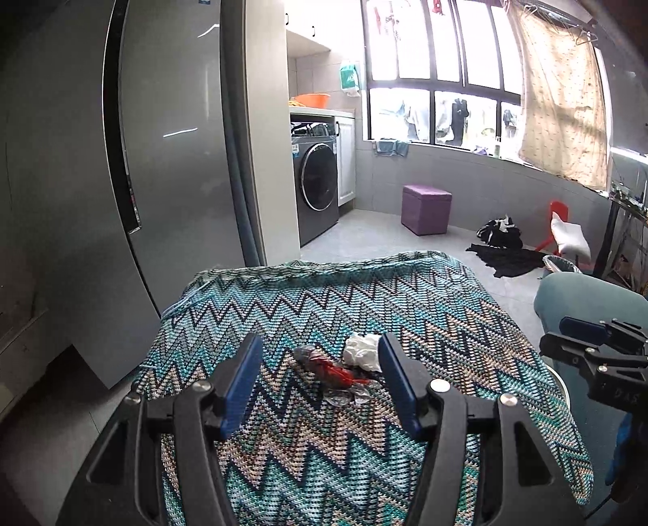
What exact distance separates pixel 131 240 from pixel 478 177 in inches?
91.27

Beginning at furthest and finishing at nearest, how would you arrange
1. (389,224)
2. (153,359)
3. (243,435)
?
(389,224), (153,359), (243,435)

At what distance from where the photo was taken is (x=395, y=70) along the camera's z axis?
1.631 m

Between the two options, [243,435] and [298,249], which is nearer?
[243,435]

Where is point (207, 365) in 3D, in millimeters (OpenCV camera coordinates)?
(-155, 128, 301)

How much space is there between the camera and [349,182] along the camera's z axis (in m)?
2.165

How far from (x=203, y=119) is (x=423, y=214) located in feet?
5.141

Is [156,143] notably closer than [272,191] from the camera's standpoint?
Yes

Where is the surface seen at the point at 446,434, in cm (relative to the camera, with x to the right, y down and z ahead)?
(3.5, 4.5, 5.1)

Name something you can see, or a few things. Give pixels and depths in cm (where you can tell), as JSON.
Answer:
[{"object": "crumpled white paper tissue", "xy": [361, 351], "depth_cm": 28.7}, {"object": "red-and-clear crinkled plastic wrapper", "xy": [334, 374]}, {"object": "teal zigzag-patterned knitted cloth", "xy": [365, 445], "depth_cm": 20.8}]

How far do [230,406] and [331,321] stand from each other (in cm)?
31.2

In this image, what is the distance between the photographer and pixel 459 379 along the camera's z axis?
0.262 meters

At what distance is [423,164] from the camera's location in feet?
6.165

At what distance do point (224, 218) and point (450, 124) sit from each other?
83.05 inches

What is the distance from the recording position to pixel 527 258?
139.8 cm

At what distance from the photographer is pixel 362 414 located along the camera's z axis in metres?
0.241

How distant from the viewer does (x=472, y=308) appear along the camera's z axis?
37.4 cm

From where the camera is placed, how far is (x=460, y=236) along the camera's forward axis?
1796mm
